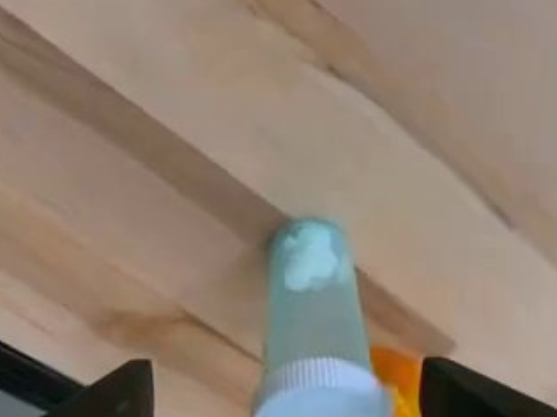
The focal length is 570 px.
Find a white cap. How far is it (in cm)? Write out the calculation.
Location: (320, 407)
Opposite edges: (253, 415), (391, 415)
Apparent size = 391 - 253 = 138 px
Real size ≈ 2.6 cm
Distance = focal length * real size / apparent size = 570 * 2.6 / 138 = 10.7 cm
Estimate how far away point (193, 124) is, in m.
0.137
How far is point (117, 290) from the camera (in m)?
0.170
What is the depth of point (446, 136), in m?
0.134
